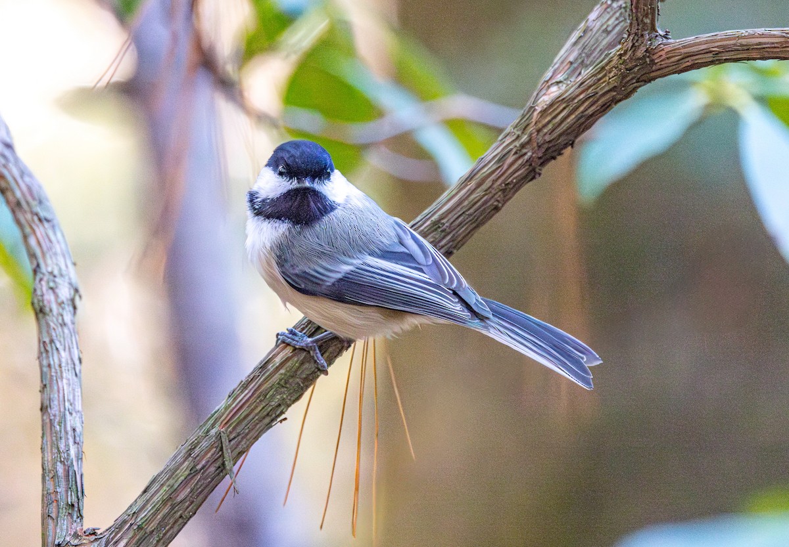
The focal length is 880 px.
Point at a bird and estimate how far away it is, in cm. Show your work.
Location: (372, 268)
Opposite edges: (246, 199), (590, 382)
Apparent span = √((590 − 246)² + (382 − 199)²) = 390 px
Physical span ≈ 12.0 cm
Depth = focal length × physical span ÷ apparent span = 880 × 12.0 ÷ 390 = 27.1 cm
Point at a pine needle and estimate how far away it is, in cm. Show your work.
Location: (358, 440)
Opposite edges: (354, 535), (366, 338)
Apparent span = √((366 − 354)² + (535 − 338)²) = 197 px
Physical span ≈ 4.7 cm
Depth = focal length × physical span ÷ apparent span = 880 × 4.7 ÷ 197 = 21.0 cm
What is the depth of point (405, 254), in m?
0.268
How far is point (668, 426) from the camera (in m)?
0.315
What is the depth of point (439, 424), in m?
0.344
